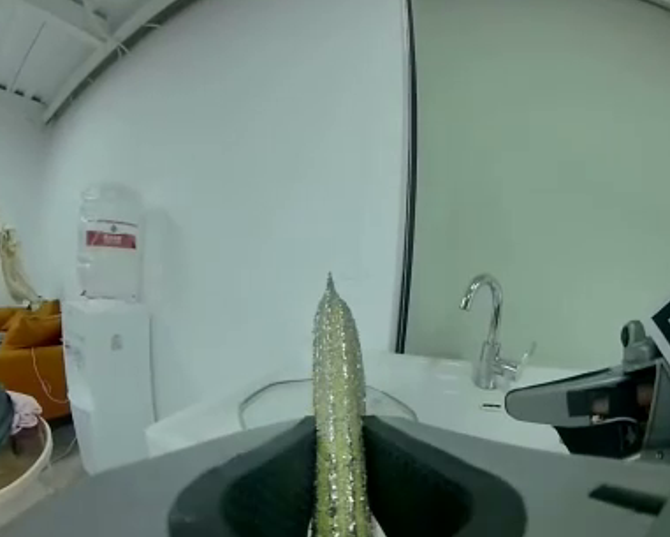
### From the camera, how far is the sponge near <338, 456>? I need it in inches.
It's roughly 3.3 in from the lens.

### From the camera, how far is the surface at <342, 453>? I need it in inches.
It's roughly 3.3 in from the lens.

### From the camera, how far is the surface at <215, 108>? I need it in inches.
It's roughly 39.3 in from the lens.

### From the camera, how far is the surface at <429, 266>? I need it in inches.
It's roughly 31.7 in from the lens.

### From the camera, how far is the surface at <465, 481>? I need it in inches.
It's roughly 2.0 in from the lens.

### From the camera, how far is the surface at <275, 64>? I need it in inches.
It's roughly 35.9 in from the lens.

